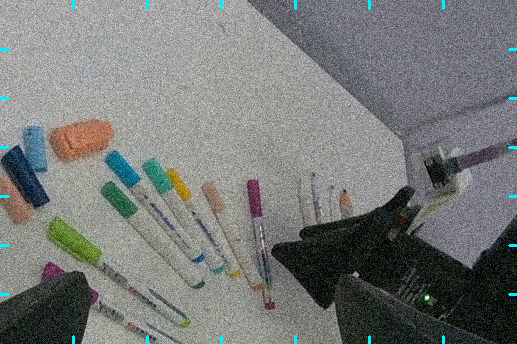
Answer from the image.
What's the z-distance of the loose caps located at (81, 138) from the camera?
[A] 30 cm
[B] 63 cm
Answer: A
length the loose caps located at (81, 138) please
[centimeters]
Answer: 5 cm
